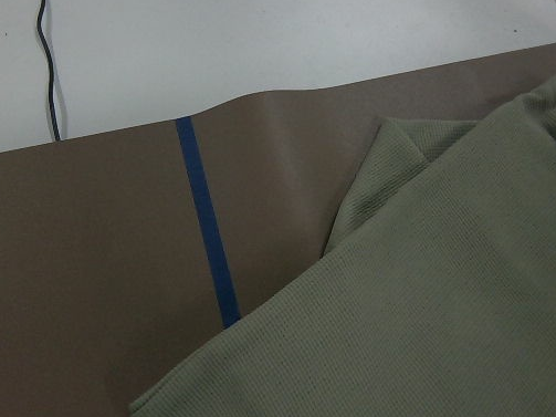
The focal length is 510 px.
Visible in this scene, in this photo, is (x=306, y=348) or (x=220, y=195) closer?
(x=306, y=348)

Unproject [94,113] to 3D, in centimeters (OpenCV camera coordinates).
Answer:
(-16.2, -8.4, 44.9)

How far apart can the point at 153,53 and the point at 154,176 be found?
210 millimetres

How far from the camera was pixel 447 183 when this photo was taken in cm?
32.4

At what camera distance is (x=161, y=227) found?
30.2 cm

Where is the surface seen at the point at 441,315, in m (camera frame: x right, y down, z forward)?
(0.092, 0.061, 0.295)

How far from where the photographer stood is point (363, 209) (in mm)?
316

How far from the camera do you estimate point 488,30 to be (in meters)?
0.515

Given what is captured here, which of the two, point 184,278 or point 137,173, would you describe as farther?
point 137,173

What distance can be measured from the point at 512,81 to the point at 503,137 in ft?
0.165

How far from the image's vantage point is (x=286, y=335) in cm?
28.3

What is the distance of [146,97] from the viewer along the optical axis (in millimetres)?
458

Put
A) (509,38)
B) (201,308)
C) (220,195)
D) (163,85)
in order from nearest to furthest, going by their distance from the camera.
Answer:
(201,308) → (220,195) → (163,85) → (509,38)

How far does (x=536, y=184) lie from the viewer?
0.332 meters

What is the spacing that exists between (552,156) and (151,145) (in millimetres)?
259

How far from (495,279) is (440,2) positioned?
33.6 centimetres

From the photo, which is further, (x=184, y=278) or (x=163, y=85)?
(x=163, y=85)

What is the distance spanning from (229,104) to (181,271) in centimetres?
11.3

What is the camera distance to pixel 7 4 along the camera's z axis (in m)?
0.483

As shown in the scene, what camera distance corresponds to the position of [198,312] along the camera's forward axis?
0.937 ft

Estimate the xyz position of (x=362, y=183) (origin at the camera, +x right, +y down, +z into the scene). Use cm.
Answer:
(5.2, -1.6, 32.1)

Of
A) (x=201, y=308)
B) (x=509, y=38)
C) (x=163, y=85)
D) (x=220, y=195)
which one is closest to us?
(x=201, y=308)

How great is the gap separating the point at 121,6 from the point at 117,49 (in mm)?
52
